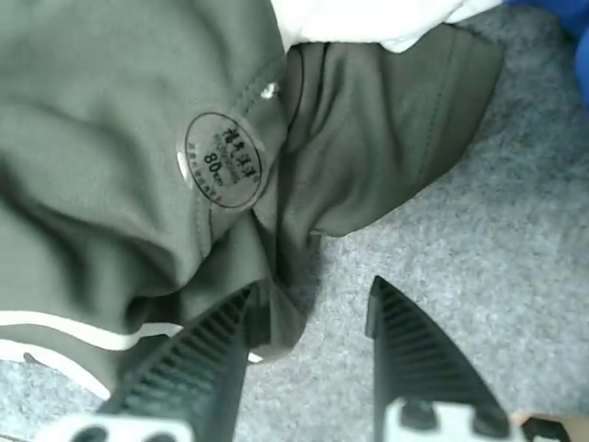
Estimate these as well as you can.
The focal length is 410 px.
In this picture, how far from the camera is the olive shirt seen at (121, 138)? ~0.122 m
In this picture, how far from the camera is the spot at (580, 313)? ~0.171 m
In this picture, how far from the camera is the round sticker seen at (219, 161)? ~0.127 m
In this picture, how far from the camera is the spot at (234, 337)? ~0.103 m
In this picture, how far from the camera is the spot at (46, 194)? ~0.124 m
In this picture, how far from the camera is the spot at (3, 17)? ~0.113 m
